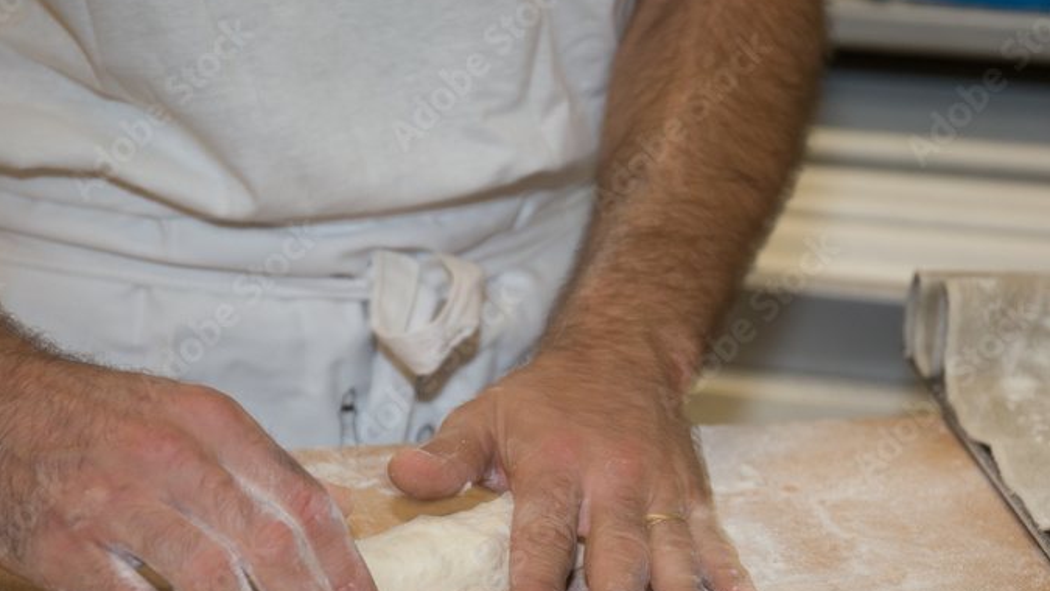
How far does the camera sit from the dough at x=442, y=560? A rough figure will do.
The camera is 82 cm from the dough at x=442, y=560.

